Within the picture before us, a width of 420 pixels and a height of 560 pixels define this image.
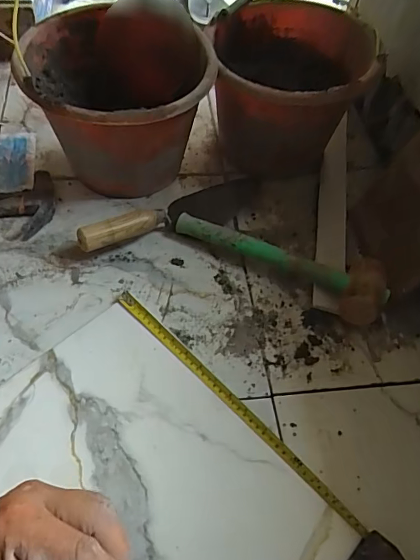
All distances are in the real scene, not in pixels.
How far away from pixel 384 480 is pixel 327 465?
0.067 meters

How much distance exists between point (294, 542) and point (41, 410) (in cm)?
31.7

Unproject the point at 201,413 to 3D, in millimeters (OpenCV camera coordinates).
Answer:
(-10, 160, 521)

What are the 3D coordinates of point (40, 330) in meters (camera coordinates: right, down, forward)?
(-0.230, 0.068, 0.574)

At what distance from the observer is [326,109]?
620 millimetres

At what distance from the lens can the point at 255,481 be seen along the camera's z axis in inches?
19.25

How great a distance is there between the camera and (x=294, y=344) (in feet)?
1.976

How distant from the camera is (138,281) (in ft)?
2.070

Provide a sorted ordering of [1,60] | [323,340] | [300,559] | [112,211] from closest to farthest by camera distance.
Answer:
[300,559]
[323,340]
[112,211]
[1,60]

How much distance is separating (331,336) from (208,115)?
0.510 m

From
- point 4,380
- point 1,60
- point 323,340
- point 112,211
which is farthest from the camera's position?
point 1,60

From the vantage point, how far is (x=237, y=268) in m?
0.665

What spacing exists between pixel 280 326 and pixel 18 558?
45.0 centimetres

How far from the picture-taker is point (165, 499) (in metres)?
0.469

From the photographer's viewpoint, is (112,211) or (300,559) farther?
(112,211)

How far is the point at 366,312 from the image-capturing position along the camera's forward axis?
57.8cm

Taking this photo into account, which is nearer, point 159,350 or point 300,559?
point 300,559

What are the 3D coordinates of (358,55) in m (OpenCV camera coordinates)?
(0.257, -0.391, 0.769)

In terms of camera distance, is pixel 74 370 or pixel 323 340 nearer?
pixel 74 370

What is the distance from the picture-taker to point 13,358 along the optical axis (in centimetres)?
54.8

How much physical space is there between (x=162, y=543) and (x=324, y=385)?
0.891 feet

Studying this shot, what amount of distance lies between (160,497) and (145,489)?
0.018 meters

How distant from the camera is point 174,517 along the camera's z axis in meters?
0.462
